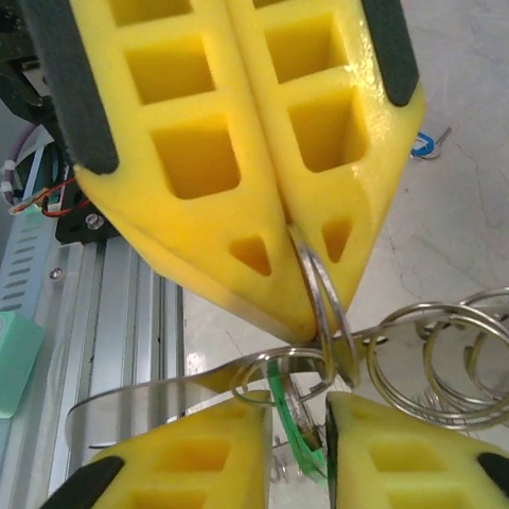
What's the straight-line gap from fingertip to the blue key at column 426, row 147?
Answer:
Roughly 288 millimeters
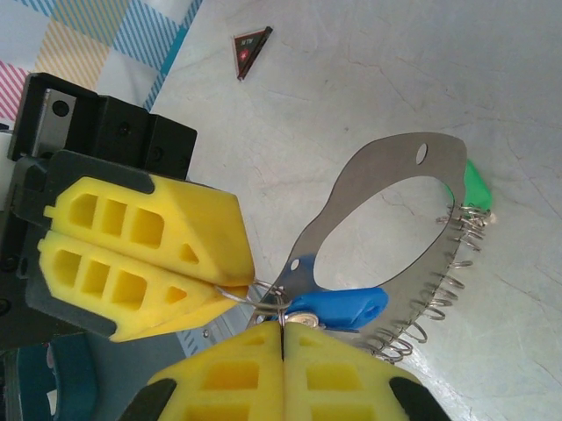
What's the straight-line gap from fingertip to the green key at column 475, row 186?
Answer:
Roughly 194 millimeters
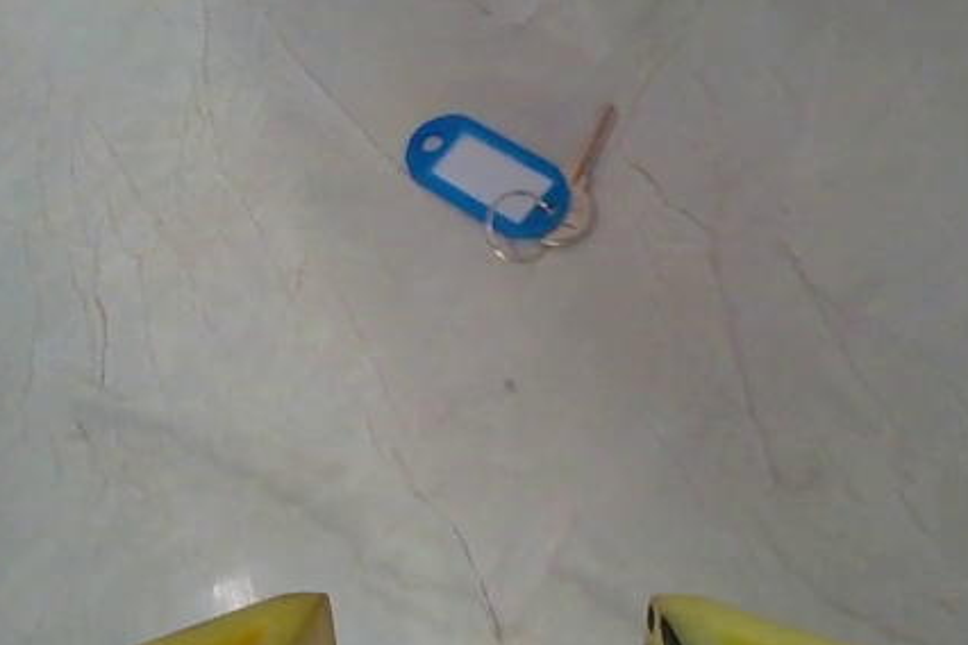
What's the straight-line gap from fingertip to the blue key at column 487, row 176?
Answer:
Roughly 153 millimeters
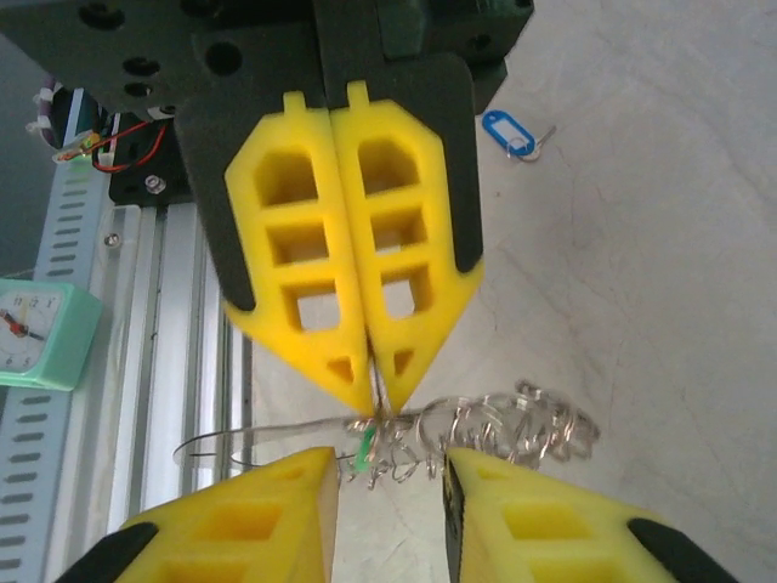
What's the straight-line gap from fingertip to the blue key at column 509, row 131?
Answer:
Roughly 325 millimeters
